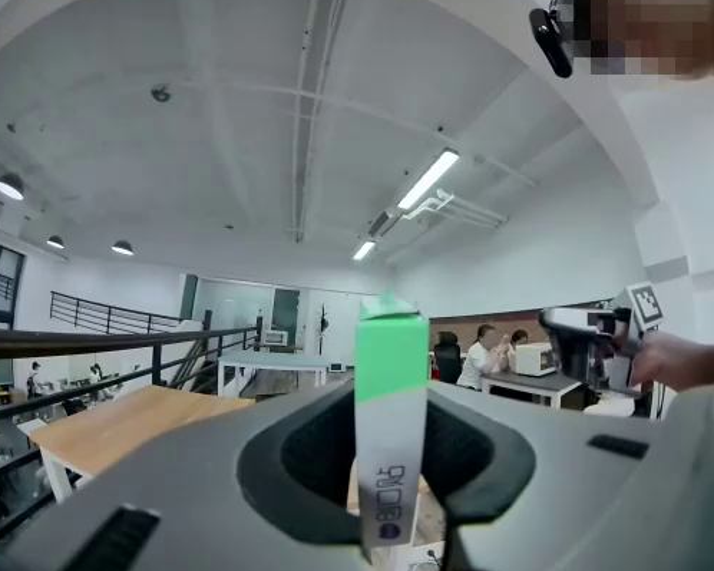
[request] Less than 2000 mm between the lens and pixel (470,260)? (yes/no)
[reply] No
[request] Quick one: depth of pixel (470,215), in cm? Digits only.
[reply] 272.9
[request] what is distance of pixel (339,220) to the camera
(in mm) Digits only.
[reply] 4628
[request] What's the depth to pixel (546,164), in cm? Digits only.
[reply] 193.4
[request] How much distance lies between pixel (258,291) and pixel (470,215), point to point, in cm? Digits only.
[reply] 635.1
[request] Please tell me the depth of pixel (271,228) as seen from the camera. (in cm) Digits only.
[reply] 538.0
